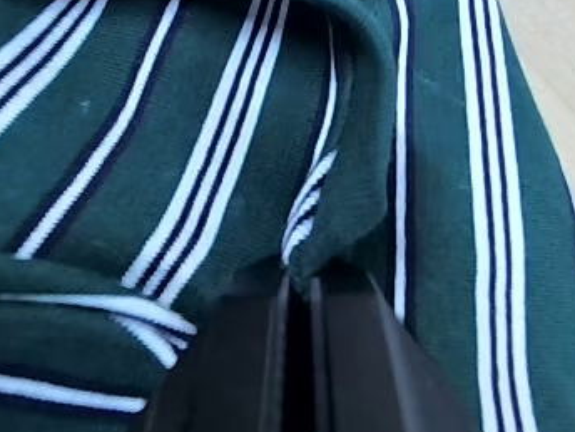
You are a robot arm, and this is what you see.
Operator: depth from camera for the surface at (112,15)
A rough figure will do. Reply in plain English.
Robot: Depth: 11 cm.
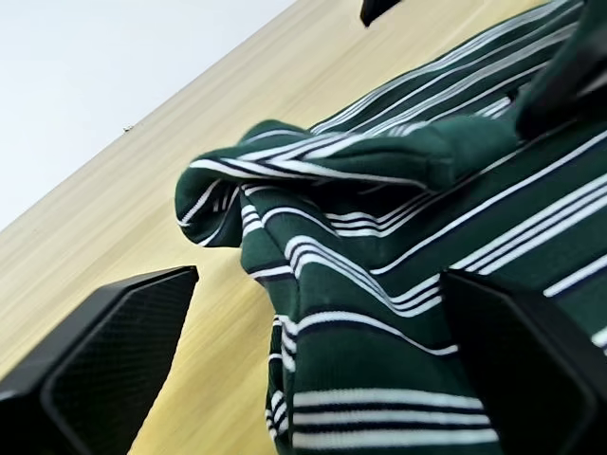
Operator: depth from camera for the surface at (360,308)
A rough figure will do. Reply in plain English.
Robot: Depth: 8 cm.
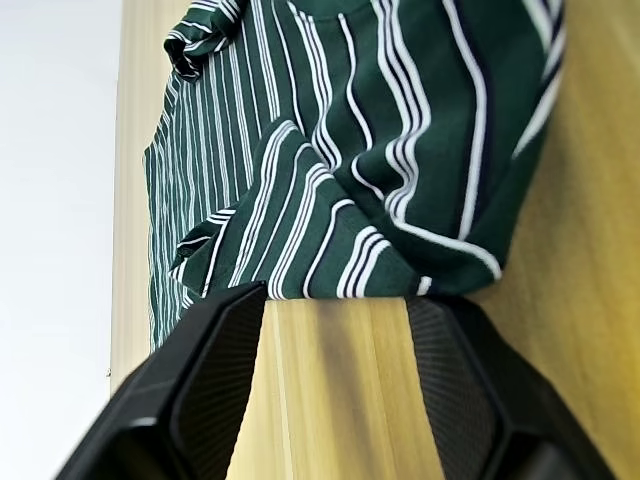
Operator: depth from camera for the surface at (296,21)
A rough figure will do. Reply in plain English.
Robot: Depth: 15 cm.
